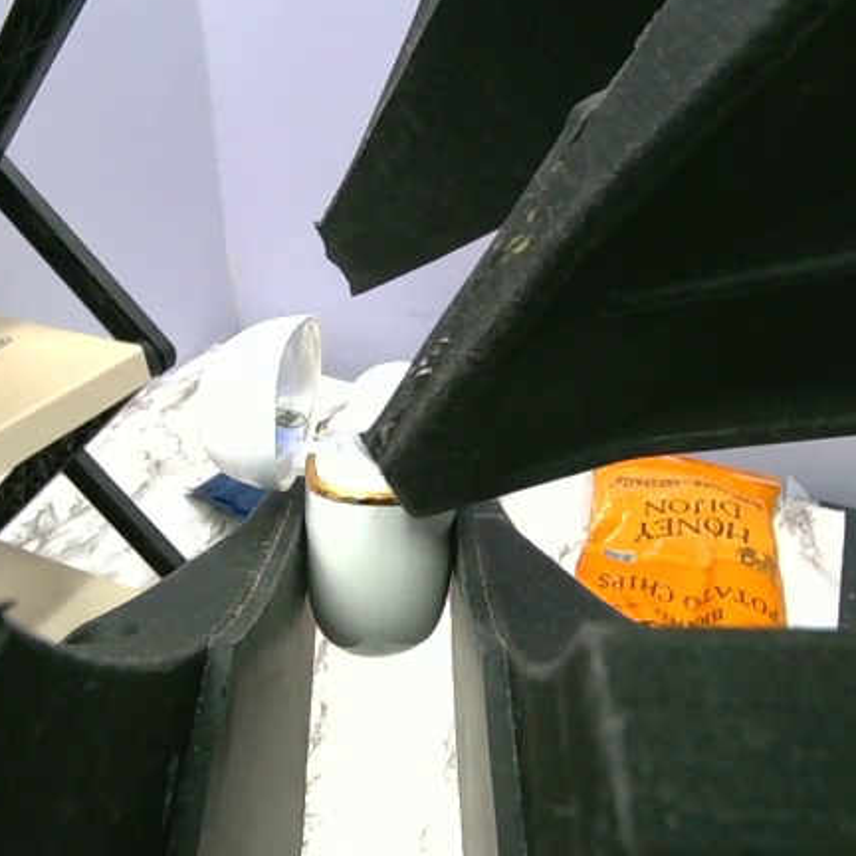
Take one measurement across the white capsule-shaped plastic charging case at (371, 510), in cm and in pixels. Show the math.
Real size ≈ 5.2 cm
Edge pixels: (254, 326), (439, 615)
Size in pixels = √((439 - 254)² + (615 - 326)²) = 343 px
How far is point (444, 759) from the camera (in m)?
0.47
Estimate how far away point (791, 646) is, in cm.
3.4
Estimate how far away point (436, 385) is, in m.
0.09
